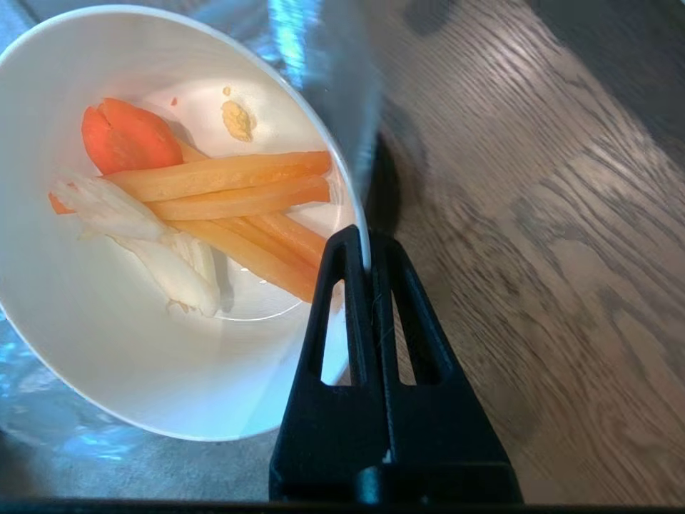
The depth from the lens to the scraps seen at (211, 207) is fourteen centimetres.
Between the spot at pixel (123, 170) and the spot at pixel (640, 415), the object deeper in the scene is the spot at pixel (640, 415).
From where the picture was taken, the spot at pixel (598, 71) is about forty-three centimetres away.
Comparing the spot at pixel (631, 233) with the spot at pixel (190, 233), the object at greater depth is the spot at pixel (631, 233).
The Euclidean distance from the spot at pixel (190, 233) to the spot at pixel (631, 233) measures forty-five centimetres.
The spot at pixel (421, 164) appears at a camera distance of forty-nine centimetres.
